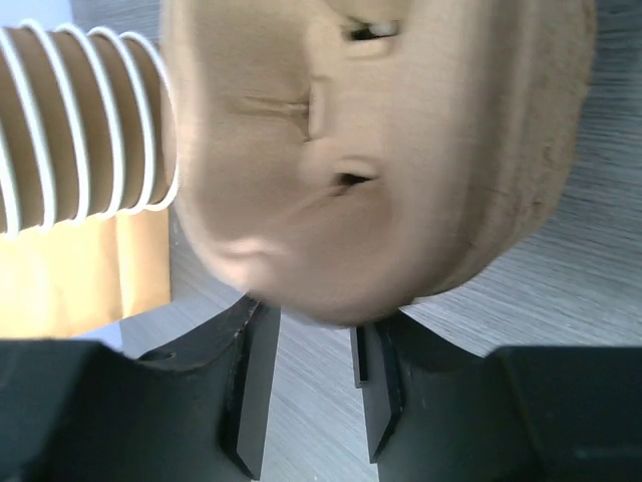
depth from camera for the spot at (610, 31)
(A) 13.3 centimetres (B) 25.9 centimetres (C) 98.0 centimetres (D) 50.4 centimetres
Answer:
A
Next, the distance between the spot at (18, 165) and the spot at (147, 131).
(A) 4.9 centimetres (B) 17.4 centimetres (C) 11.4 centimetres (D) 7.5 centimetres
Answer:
A
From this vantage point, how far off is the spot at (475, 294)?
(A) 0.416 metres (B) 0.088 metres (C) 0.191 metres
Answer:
C
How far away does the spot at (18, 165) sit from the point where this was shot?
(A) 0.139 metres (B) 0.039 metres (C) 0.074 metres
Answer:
A
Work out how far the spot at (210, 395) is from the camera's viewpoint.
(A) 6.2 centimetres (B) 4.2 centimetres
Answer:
A
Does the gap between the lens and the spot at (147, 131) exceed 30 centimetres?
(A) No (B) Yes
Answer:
A
